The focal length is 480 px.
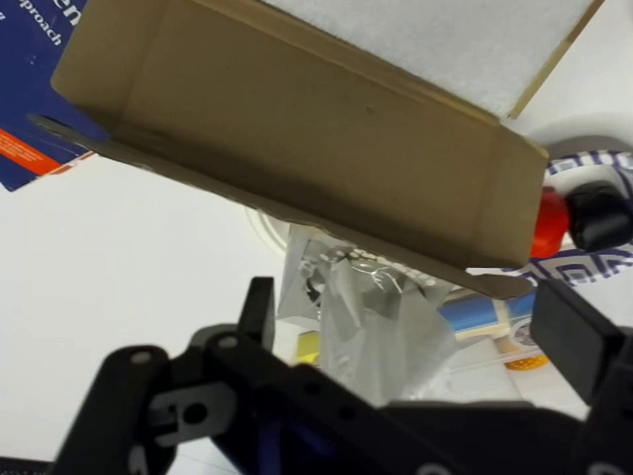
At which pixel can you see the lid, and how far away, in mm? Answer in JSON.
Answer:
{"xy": [313, 132], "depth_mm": 316}

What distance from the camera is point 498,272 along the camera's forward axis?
1.139ft

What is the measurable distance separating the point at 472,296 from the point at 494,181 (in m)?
0.18

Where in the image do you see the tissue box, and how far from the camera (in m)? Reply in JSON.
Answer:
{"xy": [376, 311], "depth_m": 0.329}

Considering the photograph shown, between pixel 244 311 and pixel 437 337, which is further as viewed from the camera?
pixel 437 337

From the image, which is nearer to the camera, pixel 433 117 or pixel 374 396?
pixel 374 396

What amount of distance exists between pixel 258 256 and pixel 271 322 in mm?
354

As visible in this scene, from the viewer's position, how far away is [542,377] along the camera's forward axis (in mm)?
608

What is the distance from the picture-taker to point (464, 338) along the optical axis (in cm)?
51.3

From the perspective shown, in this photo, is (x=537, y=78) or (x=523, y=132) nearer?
(x=537, y=78)

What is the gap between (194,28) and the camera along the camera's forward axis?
0.997ft

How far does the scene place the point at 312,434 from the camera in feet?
0.27

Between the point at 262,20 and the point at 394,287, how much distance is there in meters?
0.20

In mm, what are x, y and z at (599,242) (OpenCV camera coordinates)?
(243, 4, 420)

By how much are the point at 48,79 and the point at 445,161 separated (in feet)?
0.98

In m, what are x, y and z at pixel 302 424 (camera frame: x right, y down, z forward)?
(-0.002, 0.032, 0.083)

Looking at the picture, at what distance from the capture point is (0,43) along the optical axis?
34.4 cm

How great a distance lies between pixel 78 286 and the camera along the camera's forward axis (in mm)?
538

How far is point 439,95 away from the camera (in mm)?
342
